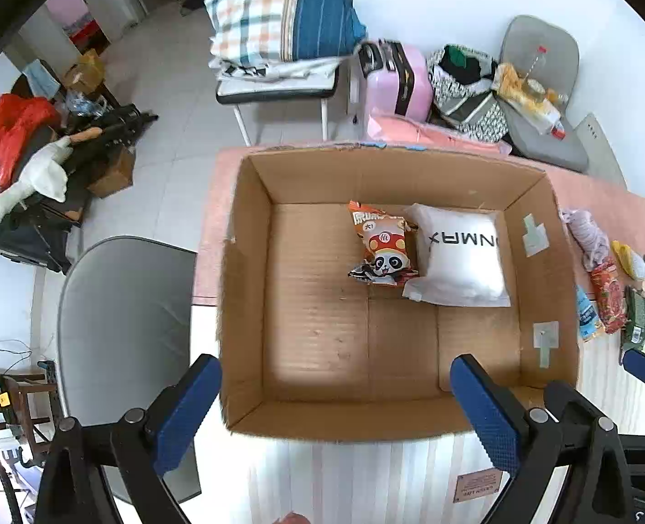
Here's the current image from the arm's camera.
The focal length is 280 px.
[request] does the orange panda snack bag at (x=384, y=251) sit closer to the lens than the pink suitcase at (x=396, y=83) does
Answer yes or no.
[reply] yes
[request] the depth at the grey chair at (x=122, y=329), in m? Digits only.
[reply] 0.270
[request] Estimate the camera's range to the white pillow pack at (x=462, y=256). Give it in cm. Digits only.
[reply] 25.6
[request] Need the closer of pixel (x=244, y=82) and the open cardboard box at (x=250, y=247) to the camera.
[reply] open cardboard box at (x=250, y=247)
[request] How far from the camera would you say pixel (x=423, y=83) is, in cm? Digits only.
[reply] 70.3
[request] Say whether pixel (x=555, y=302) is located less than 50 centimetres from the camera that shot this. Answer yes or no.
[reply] yes
